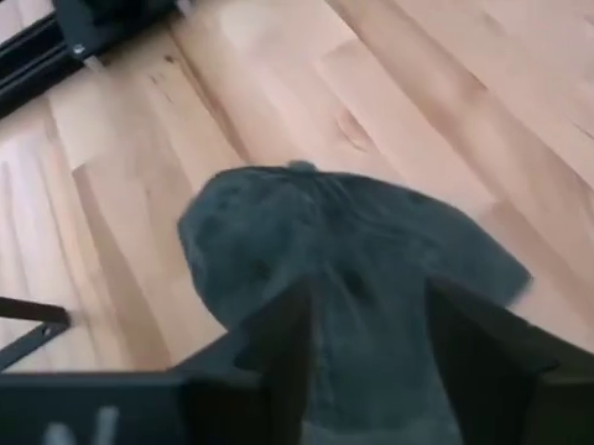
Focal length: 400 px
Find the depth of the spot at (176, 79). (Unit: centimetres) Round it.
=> 39 centimetres
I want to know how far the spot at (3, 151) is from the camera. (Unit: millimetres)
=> 425 millimetres
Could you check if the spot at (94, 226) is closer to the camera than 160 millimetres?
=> No
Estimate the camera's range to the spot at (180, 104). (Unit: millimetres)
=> 376 millimetres
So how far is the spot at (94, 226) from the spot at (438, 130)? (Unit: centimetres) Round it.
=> 29 centimetres
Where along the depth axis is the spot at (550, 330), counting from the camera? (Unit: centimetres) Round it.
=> 21 centimetres
